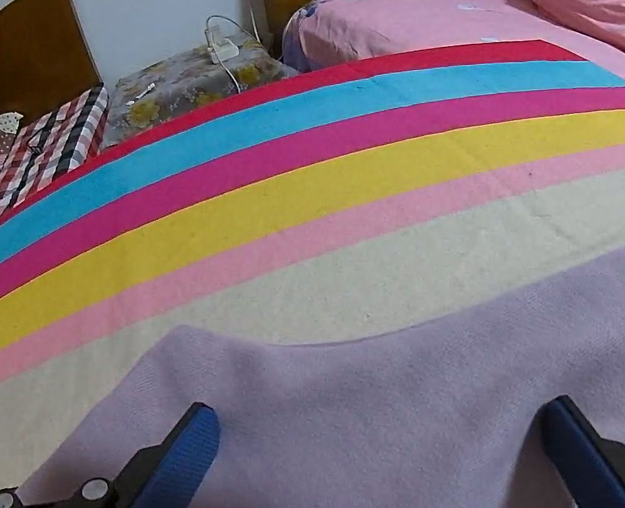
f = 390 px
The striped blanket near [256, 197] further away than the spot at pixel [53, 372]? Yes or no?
Yes
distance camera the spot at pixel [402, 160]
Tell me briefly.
From where the picture was taken, the spot at pixel [402, 160] is about 20.6 cm away.
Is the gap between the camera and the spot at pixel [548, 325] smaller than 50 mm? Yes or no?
No
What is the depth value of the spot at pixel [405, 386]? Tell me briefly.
The spot at pixel [405, 386] appears at a camera distance of 10.6 cm.
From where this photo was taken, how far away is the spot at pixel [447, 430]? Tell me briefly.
The range from the camera to the spot at pixel [447, 430] is 9.6 cm.
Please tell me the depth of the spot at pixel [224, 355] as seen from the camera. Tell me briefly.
The spot at pixel [224, 355] is at a depth of 12.0 cm.
